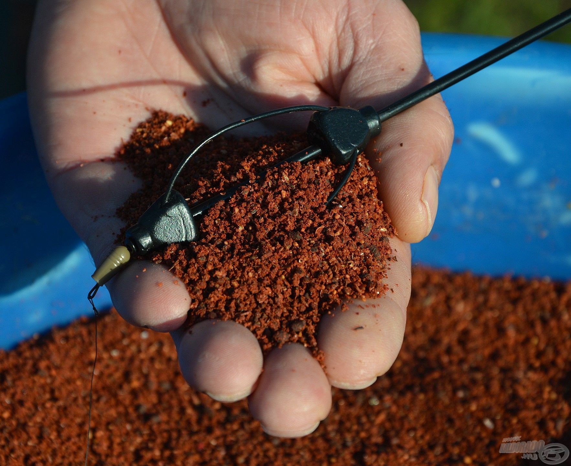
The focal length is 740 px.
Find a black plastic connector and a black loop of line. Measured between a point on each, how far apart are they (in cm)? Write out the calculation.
Black plastic connector: pixel (343, 131), depth ≈ 16.7 cm
Black loop of line: pixel (233, 127), depth ≈ 17.0 cm
Gap in the image plane ≈ 2.5 cm
Depth gap = 17.0 - 16.7 = 0.3 cm
Distance = sqrt(gap in the image plane^2 + depth gap^2) = sqrt(2.5^2 + 0.3^2) = 2.5 cm
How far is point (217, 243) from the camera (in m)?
0.159
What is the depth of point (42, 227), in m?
0.222
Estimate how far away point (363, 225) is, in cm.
16.5
